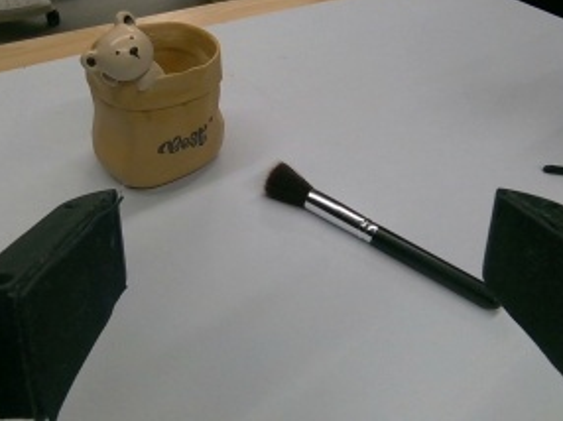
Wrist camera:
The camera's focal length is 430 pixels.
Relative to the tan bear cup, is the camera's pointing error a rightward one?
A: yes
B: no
A
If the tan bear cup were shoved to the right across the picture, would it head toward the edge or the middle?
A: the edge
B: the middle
B
